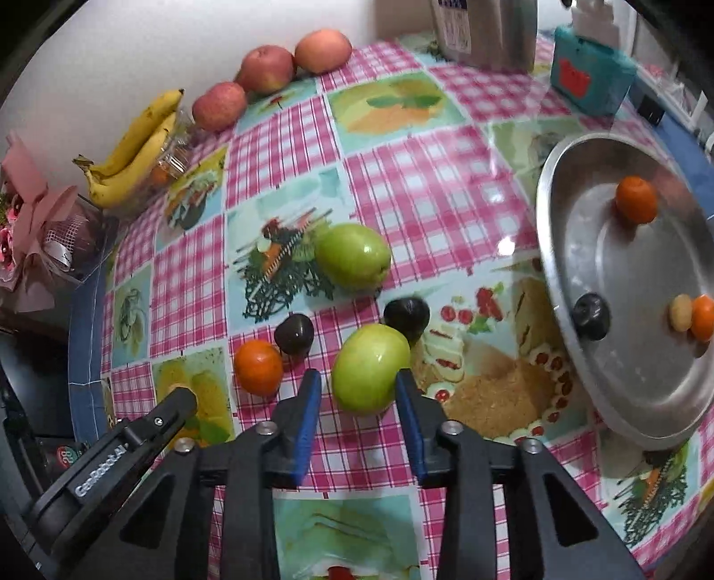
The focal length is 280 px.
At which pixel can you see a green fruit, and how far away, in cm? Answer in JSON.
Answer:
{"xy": [370, 367], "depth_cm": 11.8}

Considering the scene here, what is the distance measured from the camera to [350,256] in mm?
150

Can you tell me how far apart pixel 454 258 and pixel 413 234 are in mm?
32

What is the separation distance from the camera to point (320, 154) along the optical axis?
0.219m

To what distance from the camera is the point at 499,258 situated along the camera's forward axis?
0.158 meters

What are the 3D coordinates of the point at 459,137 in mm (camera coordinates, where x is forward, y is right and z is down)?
(184, 86, -140)

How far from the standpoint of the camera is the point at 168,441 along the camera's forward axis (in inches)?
4.57

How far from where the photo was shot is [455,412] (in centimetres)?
14.6

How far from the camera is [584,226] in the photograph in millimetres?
141

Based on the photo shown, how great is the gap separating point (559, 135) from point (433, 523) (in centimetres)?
32.1

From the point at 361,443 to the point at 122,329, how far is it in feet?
1.096

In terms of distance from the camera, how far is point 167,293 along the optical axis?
0.243 m

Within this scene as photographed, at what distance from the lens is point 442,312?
16.2cm

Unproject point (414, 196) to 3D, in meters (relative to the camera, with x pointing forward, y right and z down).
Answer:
(0.184, 0.042, -0.080)

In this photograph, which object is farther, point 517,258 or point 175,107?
point 175,107

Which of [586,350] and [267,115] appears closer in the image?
[586,350]

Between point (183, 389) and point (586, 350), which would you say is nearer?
point (586, 350)

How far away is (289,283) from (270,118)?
22.3 centimetres
